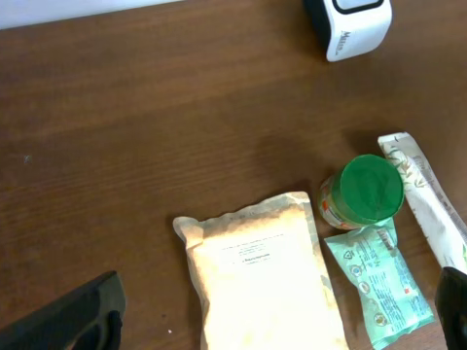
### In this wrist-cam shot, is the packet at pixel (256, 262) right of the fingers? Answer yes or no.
No

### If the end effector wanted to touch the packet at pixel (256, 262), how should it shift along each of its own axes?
1.0 inches left / 5.9 inches down / 7.2 inches forward

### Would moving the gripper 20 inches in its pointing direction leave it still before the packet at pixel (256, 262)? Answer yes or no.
No

